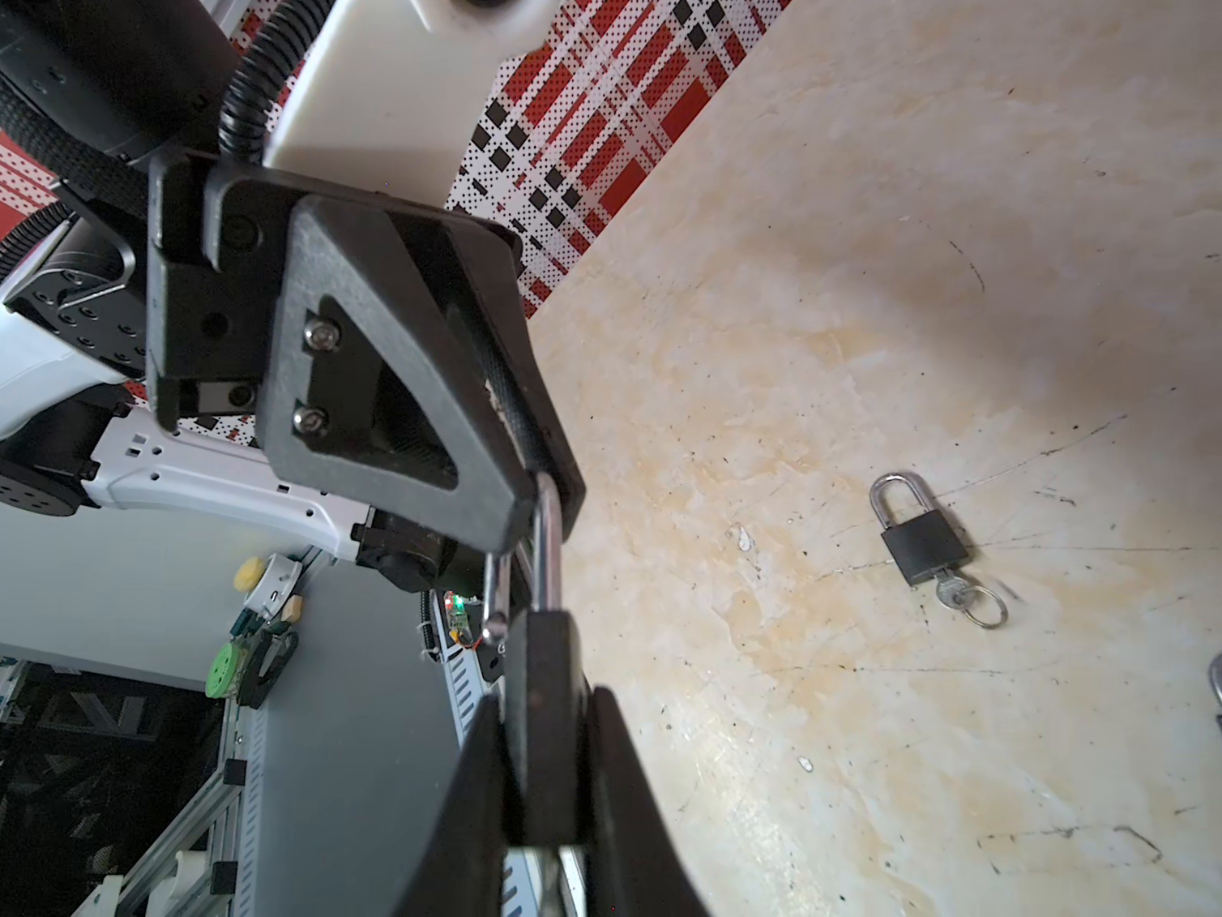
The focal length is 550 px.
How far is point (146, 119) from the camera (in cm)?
15.8
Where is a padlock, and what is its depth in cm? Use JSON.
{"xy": [921, 540], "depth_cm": 29.3}
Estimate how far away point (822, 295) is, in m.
0.417
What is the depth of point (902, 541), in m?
0.300
